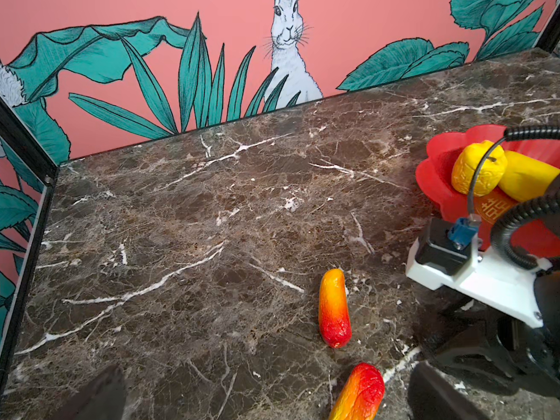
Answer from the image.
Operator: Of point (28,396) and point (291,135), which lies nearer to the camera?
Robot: point (28,396)
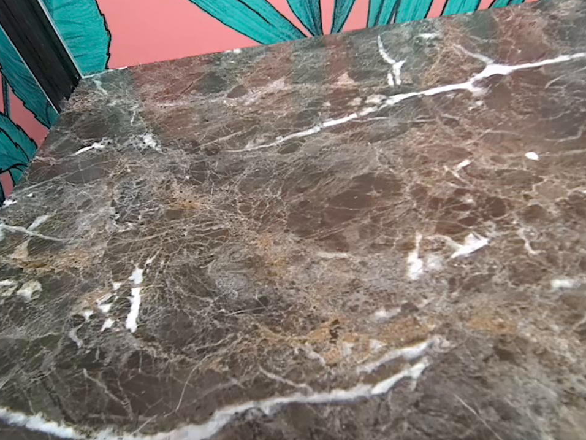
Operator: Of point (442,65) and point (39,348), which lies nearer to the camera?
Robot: point (39,348)
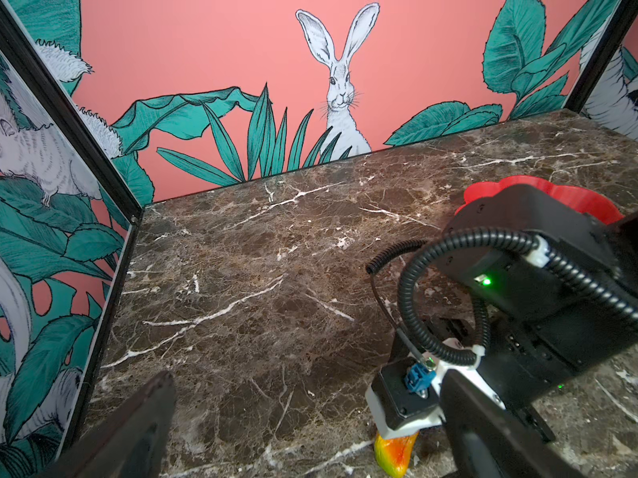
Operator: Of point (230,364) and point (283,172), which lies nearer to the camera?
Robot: point (230,364)
